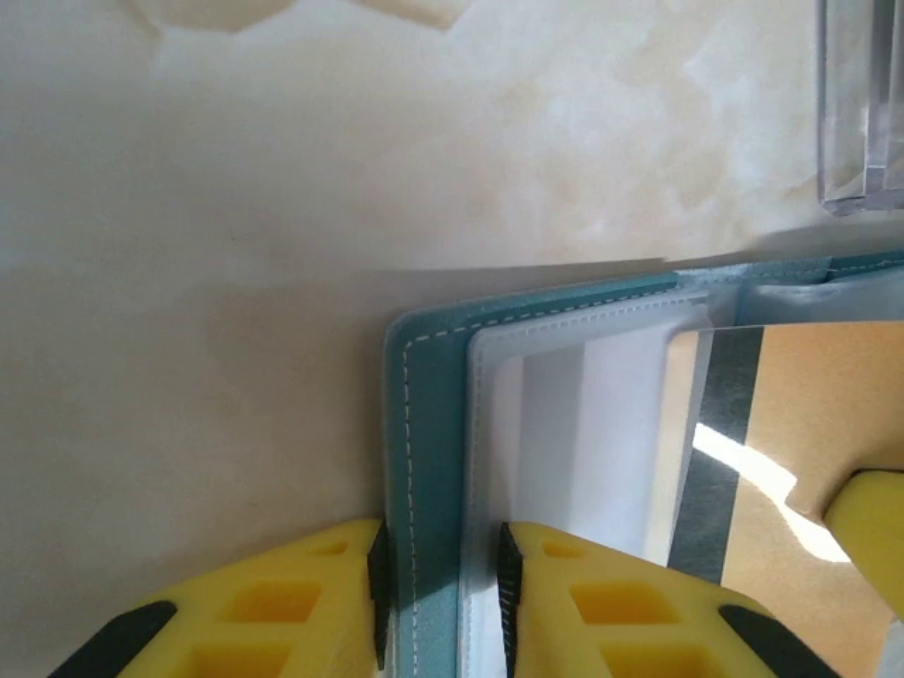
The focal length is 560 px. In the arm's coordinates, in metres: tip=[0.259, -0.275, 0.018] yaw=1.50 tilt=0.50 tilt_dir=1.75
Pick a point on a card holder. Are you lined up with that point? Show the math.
Card holder: pixel (427, 425)
Spot straight below the gripper: (447, 546)
Offset right in the image ≈ -0.005 m
Offset up in the image ≈ 0.025 m
Image right, in the arm's axes = (cos(yaw), sin(yaw)) = (cos(1.50), sin(1.50)) = (0.071, 0.997)
Image up, in the arm's axes = (-sin(yaw), cos(yaw)) = (-0.997, 0.071)
Move = offset right × image right + offset up × image up = -0.005 × (0.071, 0.997) + 0.025 × (-0.997, 0.071) = (-0.025, -0.003) m
Target = tip + move = (0.259, -0.275) + (-0.025, -0.003) = (0.234, -0.278) m
Distance to move = √((-0.025)² + (-0.003)²) = 0.025 m
Lined up (within 0.02 m)? 0.025 ≥ 0.02, so no
